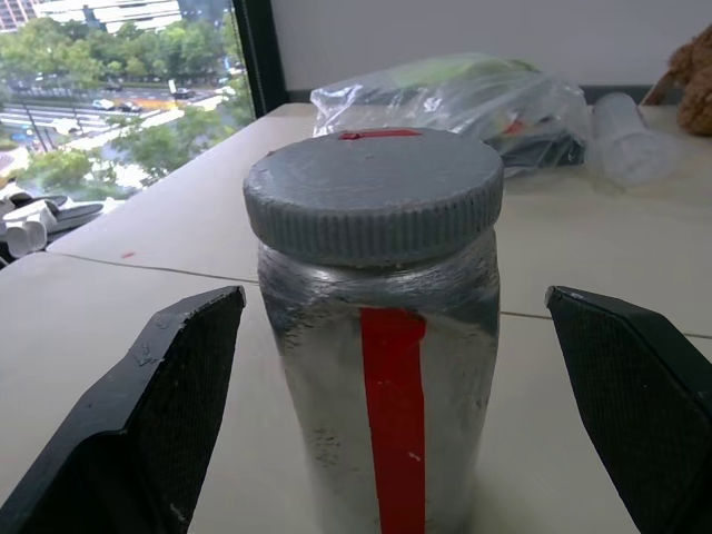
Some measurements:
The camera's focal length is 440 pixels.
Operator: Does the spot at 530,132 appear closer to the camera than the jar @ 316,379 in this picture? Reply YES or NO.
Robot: NO
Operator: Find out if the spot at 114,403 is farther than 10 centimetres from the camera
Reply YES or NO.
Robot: NO
